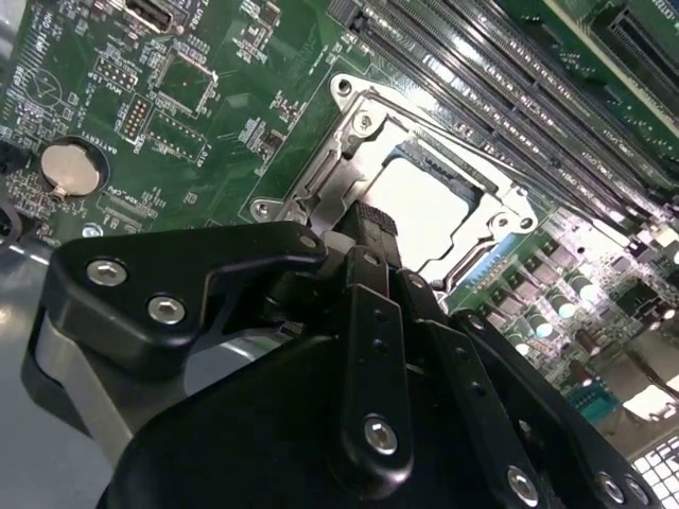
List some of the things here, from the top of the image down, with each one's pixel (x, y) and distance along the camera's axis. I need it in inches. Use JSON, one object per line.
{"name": "black memory slot", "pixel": [485, 16], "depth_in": 5.4}
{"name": "black memory slot", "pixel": [617, 28], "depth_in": 5.3}
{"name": "black memory slot", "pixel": [382, 47], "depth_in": 5.5}
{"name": "green circuit board", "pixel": [198, 111], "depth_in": 5.9}
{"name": "black memory slot", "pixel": [517, 126], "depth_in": 6.1}
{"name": "black memory slot", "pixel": [578, 128], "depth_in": 6.1}
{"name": "cylindrical capacitor", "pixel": [672, 250], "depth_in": 7.2}
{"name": "cylindrical capacitor", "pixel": [584, 287], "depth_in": 7.3}
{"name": "cylindrical capacitor", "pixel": [564, 308], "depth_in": 7.5}
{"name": "cylindrical capacitor", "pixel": [665, 311], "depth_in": 7.5}
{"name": "cylindrical capacitor", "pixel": [541, 328], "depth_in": 7.8}
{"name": "cylindrical capacitor", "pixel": [584, 338], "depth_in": 8.1}
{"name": "cylindrical capacitor", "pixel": [519, 343], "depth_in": 8.1}
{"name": "cylindrical capacitor", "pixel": [579, 373], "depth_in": 8.5}

